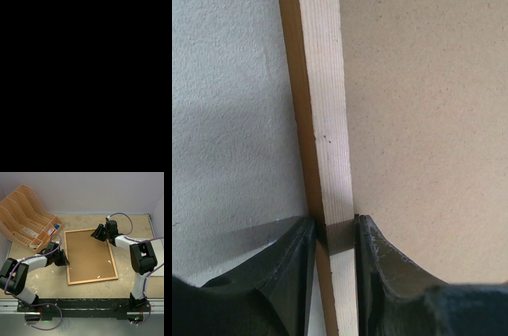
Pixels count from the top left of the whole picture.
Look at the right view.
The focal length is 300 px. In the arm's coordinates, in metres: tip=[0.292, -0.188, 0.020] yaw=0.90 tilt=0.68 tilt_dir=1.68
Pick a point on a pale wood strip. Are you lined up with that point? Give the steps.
Pale wood strip: pixel (326, 126)
Where the gripper would land if lowered straight down: (336, 221)
Gap right in the image ≈ -0.008 m
Gap up in the image ≈ 0.050 m
Image right, in the arm's axes = (cos(yaw), sin(yaw)) = (cos(0.90), sin(0.90)) = (0.622, 0.783)
Image up, in the arm's axes = (-sin(yaw), cos(yaw)) = (-0.783, 0.622)
Move = gap right × image right + gap up × image up = -0.008 × (0.622, 0.783) + 0.050 × (-0.783, 0.622) = (-0.044, 0.025) m
Goal = tip + move = (0.292, -0.188) + (-0.044, 0.025) = (0.248, -0.163) m
Length of the move = √((-0.044)² + 0.025²) = 0.051 m
Lined up (within 0.02 m)? 0.051 ≥ 0.02, so no
